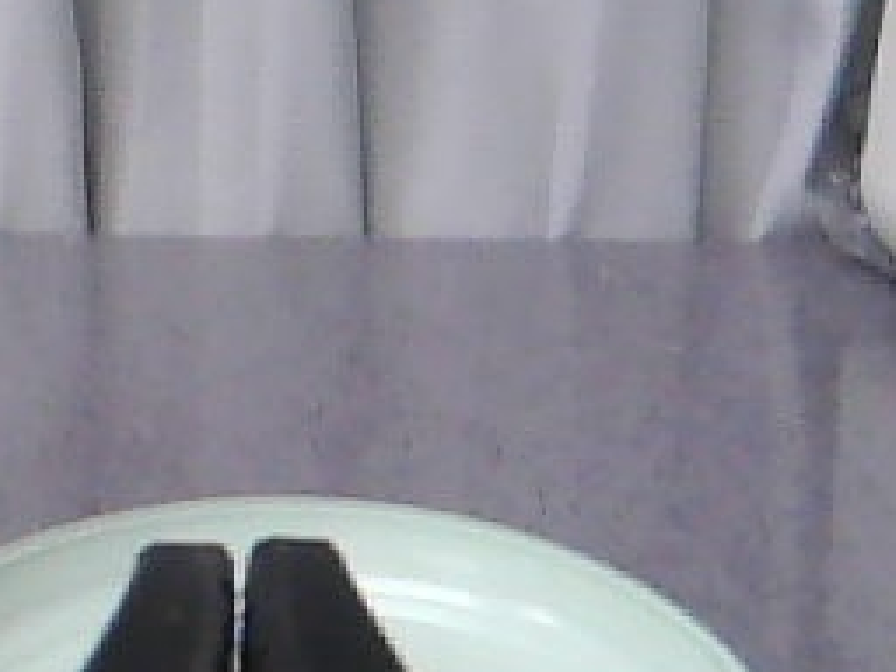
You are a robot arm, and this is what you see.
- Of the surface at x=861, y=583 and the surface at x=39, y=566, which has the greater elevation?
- the surface at x=39, y=566
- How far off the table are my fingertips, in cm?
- about 16.2 centimetres
